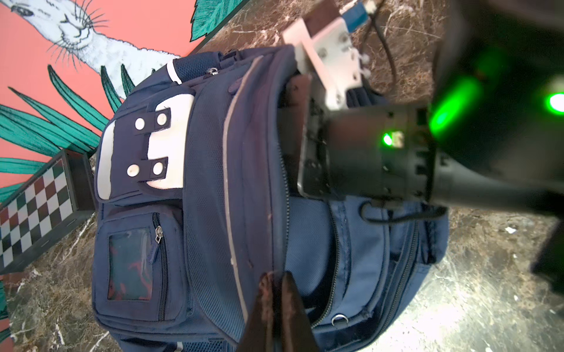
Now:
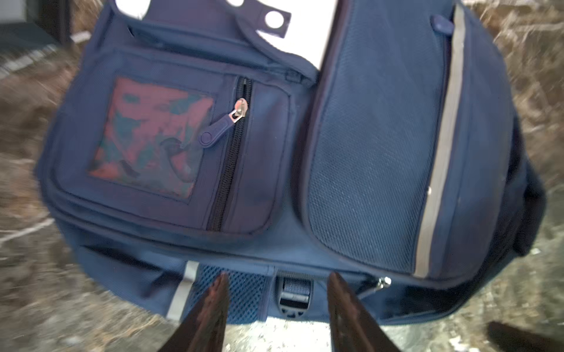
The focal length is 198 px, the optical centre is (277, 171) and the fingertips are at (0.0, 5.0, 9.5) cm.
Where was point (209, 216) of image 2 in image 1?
[159, 310]
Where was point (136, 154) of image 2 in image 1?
[124, 280]
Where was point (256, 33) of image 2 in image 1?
[149, 186]
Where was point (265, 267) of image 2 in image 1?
[201, 338]
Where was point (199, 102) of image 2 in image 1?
[143, 235]
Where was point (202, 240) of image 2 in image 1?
[160, 328]
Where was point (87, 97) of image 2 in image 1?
[97, 254]
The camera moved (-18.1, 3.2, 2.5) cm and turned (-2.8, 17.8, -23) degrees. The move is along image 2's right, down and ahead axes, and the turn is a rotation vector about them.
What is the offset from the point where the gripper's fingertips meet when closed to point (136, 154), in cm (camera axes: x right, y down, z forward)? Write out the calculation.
In image 1: (124, 280)
Lens distortion: small
Corrected for the turn = (124, 280) rotated by (2.8, -17.8, 23) degrees = (-53, 201)
Disparity in x = -53 - 136 = -189 px
Pixels from centre = -53 - 277 = -330 px
Depth = (focal length * move right - pixels from centre * move ahead) / disparity = (198 * (-18.1) - (-330) * 2.5) / (-189) = (-3583.8 - (-825)) / (-189) = -2758.8 / (-189) = 14.6 cm
Right of the camera = (x - centre x) * depth / focal length = (136 - 277) * 14.6 / 198 = -10.4 cm
Down from the camera = (y - centre y) * depth / focal length = (154 - 171) * 14.6 / 198 = -1.3 cm
Offset = (right, down, depth) - fingertips = (-10.4, -1.3, 14.6) - (0.0, 5.0, 9.5) = (-10.4, -6.3, 5.1) cm
Between the fingers? no
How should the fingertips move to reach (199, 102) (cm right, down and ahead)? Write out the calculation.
In image 1: (143, 235)
Lens distortion: small
Corrected for the turn = (143, 235) rotated by (2.8, -17.8, 23) degrees = (8, 153)
Disparity in x = 8 - 199 = -191 px
Pixels from centre = 8 - 277 = -269 px
Depth = (focal length * move right - pixels from centre * move ahead) / disparity = (198 * (-18.1) - (-269) * 2.5) / (-191) = (-3583.8 - (-672.5)) / (-191) = -2911.3 / (-191) = 15.2 cm
Right of the camera ~ -6.0 cm
Down from the camera ~ -5.0 cm
Offset = (right, down, depth) - fingertips = (-6.0, -5.0, 15.2) - (0.0, 5.0, 9.5) = (-6.0, -10.0, 5.7) cm
Between the fingers? no
